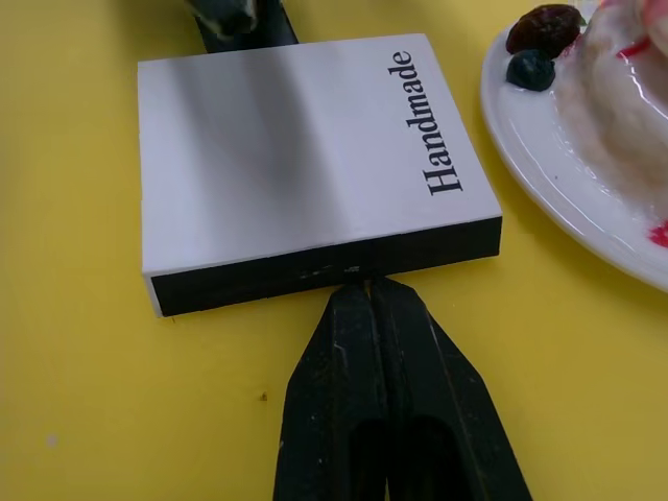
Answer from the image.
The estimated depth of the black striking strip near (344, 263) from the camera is 0.091 m.
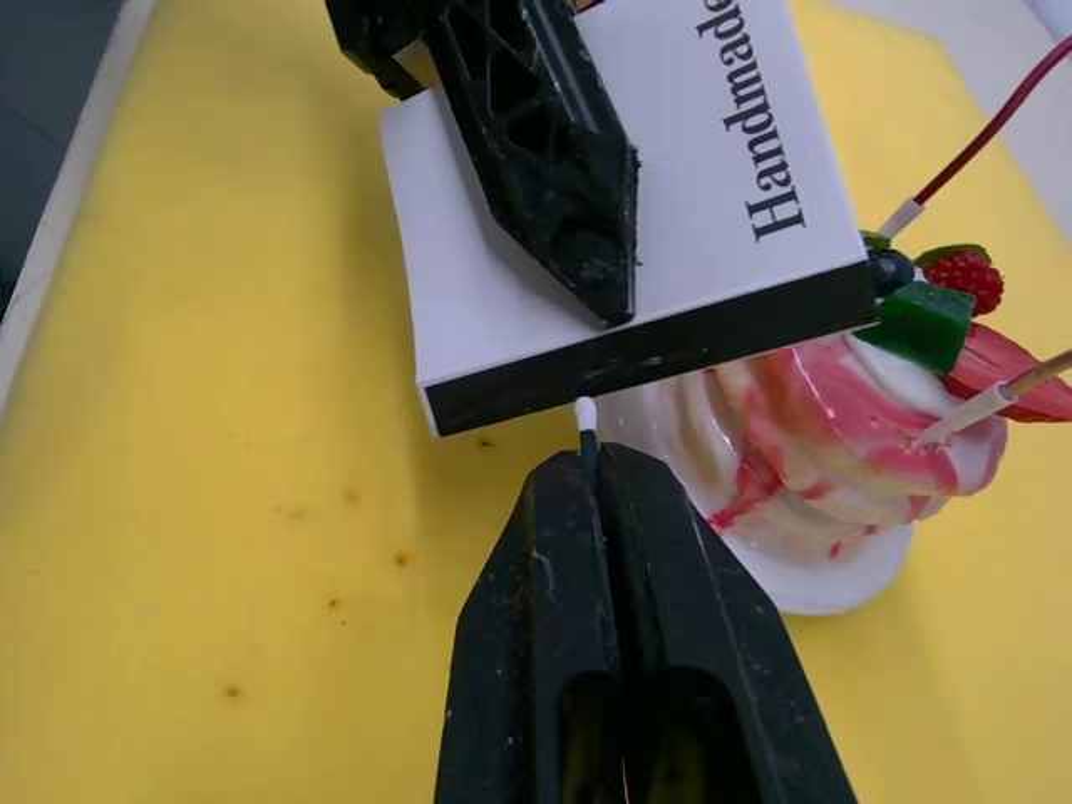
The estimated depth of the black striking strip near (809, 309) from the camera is 0.107 m.
